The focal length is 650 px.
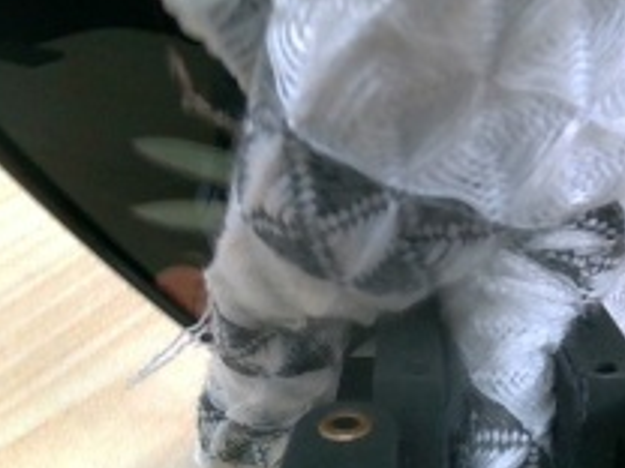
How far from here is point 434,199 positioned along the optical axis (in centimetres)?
7.5

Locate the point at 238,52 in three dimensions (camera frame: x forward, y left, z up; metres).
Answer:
(0.073, 0.007, 0.019)

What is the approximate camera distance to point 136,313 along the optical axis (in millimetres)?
163

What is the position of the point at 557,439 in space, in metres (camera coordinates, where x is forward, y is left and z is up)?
(0.077, -0.031, -0.026)

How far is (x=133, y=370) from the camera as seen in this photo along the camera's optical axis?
15.4 centimetres

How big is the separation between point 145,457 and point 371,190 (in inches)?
3.71

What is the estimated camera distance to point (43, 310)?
16.5 cm

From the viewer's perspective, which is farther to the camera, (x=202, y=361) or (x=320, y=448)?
(x=202, y=361)

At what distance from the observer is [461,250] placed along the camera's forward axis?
80 millimetres

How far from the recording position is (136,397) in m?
0.15

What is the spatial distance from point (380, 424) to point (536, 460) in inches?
0.91

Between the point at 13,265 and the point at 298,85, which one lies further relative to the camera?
the point at 13,265

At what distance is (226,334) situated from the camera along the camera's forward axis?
0.10 m

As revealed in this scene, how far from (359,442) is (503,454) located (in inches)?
0.85

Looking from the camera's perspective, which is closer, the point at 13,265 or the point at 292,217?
the point at 292,217

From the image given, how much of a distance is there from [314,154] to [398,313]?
0.087ft

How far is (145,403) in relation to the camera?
5.86 inches
